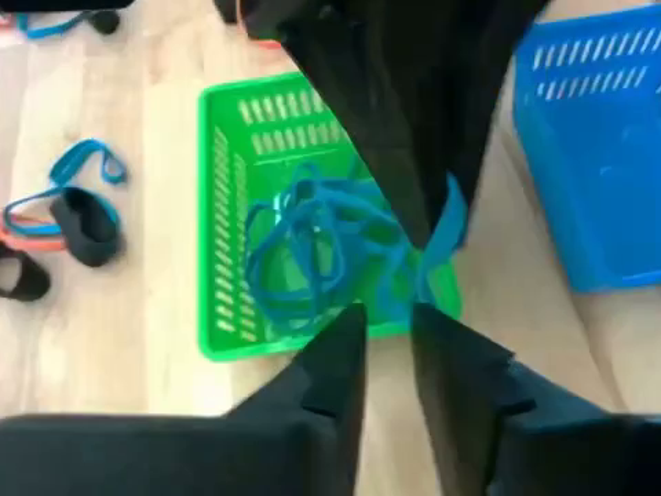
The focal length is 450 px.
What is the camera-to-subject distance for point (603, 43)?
0.815 ft

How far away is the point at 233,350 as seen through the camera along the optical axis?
0.188m

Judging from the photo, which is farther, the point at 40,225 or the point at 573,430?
the point at 40,225

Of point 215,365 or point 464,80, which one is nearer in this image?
point 464,80

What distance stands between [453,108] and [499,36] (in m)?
0.019

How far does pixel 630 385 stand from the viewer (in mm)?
213

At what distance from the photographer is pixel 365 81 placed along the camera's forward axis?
0.380 feet

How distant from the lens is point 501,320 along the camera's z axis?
23.4 cm

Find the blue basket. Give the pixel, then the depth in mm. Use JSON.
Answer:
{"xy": [652, 152], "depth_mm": 260}

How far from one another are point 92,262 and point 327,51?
21.7cm

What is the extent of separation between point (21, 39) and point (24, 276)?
0.232 m

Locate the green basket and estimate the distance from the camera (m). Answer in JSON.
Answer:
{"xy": [226, 262], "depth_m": 0.226}

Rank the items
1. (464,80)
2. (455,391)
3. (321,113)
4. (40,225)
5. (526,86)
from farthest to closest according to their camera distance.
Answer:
(40,225) > (321,113) > (526,86) > (464,80) > (455,391)

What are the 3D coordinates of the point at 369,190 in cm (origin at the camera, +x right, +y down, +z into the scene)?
(2.3, -3.4, 26.3)

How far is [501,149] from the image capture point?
27.6cm

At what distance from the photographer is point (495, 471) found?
0.062 metres

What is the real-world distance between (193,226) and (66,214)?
73 mm

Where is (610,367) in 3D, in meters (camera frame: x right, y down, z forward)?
(0.142, 0.060, 0.217)

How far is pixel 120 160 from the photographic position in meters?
0.311
